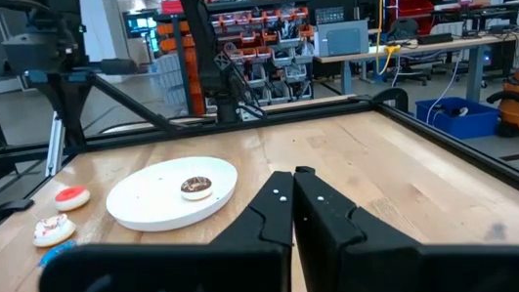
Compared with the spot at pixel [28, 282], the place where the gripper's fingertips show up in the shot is higher.
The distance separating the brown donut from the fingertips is 39.3 centimeters.
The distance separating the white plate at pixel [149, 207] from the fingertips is 40.4 centimeters.
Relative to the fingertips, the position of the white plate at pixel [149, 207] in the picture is lower.
